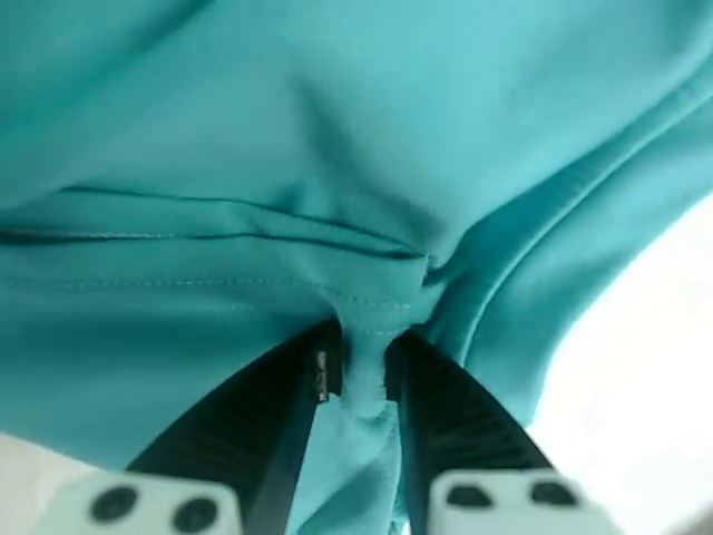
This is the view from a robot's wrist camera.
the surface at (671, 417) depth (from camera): 5.6 in
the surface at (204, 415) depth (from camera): 3.7 in
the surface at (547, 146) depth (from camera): 4.4 in
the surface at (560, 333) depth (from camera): 5.1 in
